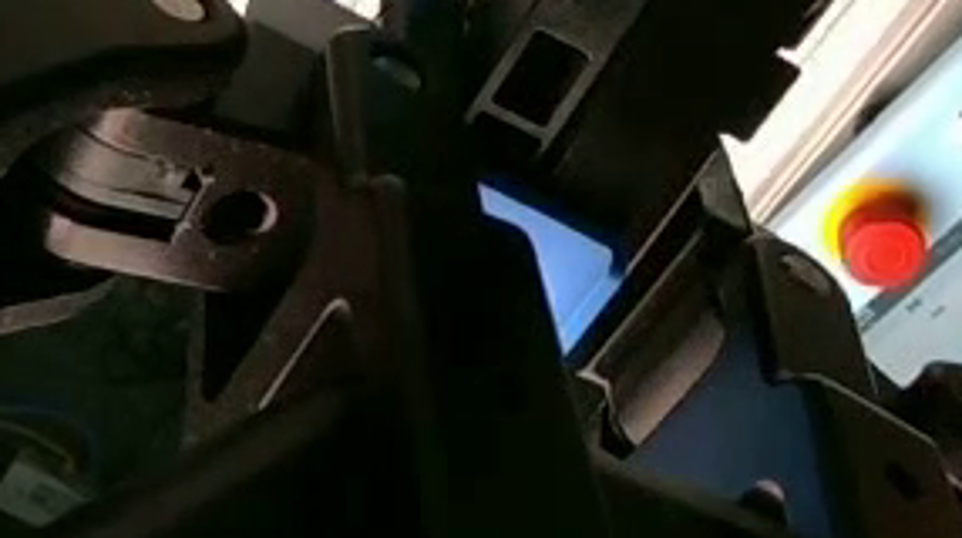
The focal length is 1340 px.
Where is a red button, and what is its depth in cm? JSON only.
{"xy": [876, 237], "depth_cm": 45.1}
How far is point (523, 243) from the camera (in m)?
0.102
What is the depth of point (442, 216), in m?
0.100
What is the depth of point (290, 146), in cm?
11.1
